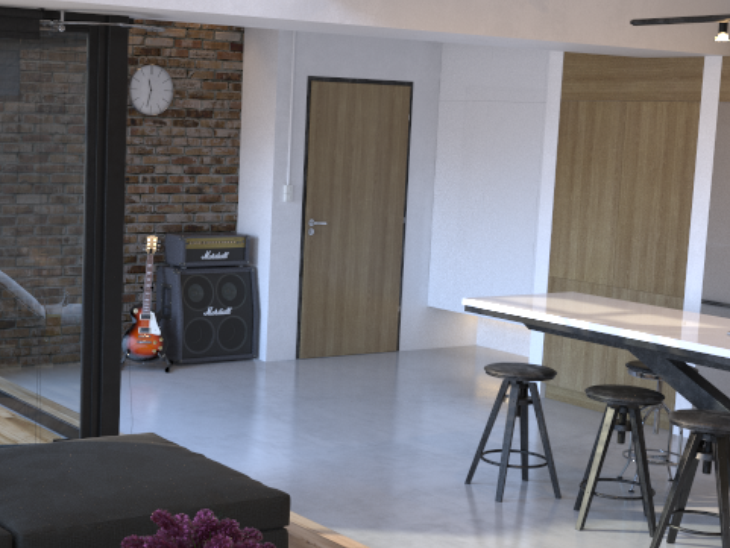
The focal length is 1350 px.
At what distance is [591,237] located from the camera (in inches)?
348

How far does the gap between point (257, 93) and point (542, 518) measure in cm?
471

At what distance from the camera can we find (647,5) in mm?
7507

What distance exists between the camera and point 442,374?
9941 millimetres

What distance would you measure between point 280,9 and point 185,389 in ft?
11.6

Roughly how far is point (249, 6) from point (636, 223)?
349 centimetres

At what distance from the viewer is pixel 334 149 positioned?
33.5ft

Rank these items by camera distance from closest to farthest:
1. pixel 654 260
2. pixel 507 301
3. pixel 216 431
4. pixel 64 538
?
pixel 64 538, pixel 507 301, pixel 216 431, pixel 654 260

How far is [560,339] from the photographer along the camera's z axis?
9.08 meters

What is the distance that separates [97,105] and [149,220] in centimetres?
373

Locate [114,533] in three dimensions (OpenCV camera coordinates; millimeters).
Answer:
(-786, 817, 4157)

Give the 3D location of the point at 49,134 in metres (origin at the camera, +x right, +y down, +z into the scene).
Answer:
(-1.45, -0.64, 6.11)

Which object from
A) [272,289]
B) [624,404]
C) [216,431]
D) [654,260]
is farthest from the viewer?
[272,289]

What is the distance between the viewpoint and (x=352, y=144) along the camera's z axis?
33.8 feet

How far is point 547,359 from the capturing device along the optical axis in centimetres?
918

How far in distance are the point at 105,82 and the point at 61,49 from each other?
249 millimetres

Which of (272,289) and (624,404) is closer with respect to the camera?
(624,404)

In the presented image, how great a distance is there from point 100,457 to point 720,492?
8.59 feet

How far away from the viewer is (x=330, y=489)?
262 inches

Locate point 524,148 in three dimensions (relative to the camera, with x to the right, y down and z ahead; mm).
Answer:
(1155, -919, 10064)

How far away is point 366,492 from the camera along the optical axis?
21.8 feet

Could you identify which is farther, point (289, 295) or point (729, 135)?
point (289, 295)

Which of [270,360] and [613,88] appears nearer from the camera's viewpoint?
[613,88]
